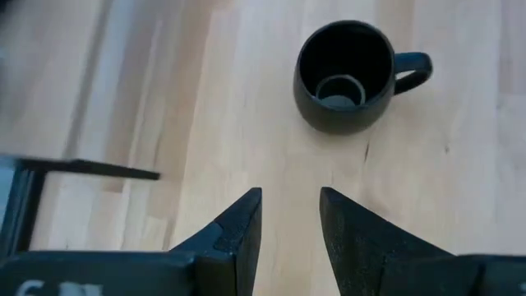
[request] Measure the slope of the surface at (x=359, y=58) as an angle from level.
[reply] Roughly 75°
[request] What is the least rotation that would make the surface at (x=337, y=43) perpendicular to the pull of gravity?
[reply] Roughly 76°
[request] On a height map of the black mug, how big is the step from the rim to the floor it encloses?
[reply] Roughly 8.8 cm
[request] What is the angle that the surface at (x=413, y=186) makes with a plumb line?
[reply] Roughly 90°
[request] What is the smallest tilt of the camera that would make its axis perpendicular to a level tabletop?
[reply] Roughly 15°
